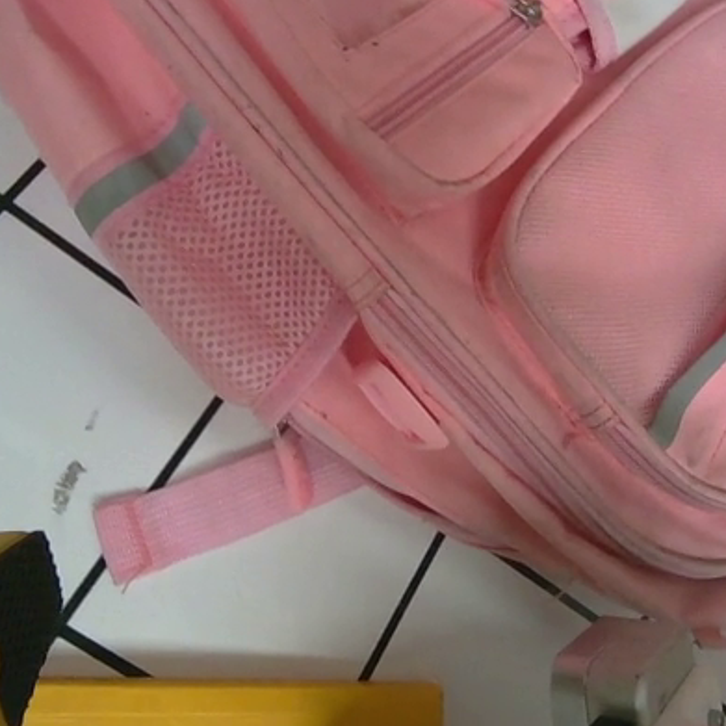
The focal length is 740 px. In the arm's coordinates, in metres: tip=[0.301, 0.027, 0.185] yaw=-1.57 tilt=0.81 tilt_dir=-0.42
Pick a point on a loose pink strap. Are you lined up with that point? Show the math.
Loose pink strap: pixel (201, 511)
Spot straight below the gripper: (198, 522)
Error right in the picture: about 0.001 m
Error up in the picture: about 0.004 m
Picture right, in the arm's axes = (cos(yaw), sin(yaw)) = (cos(-1.57), sin(-1.57)) = (0.001, -1.000)
Picture up, in the arm's axes = (-sin(yaw), cos(yaw)) = (1.000, 0.001)
Move = error right * picture right + error up * picture up = 0.001 * (0.001, -1.000) + 0.004 * (1.000, 0.001) = (0.004, -0.001) m
New position = tip + move = (0.301, 0.027) + (0.004, -0.001) = (0.305, 0.026) m
Length of the move = sqrt(0.004^2 + (-0.001)^2) = 0.004 m
Lined up (within 0.02 m)? 0.004 < 0.02, so yes
